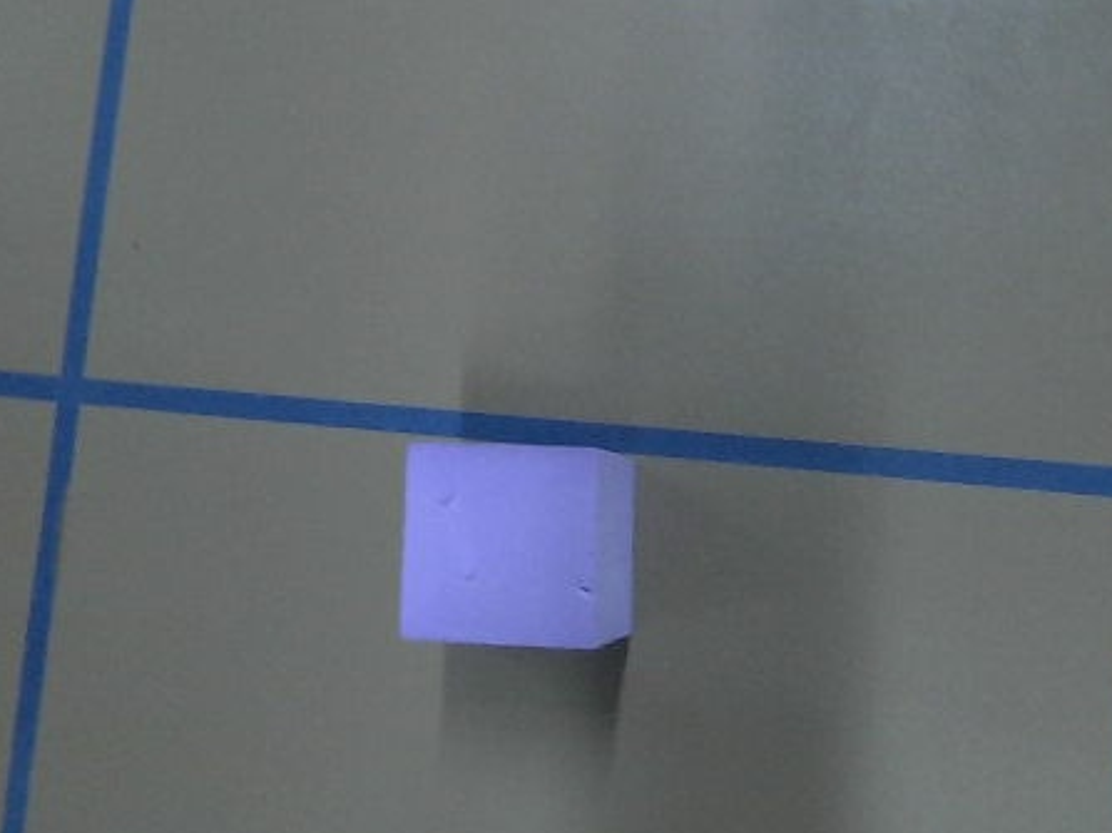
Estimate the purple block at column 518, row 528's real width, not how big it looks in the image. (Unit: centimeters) 8 cm
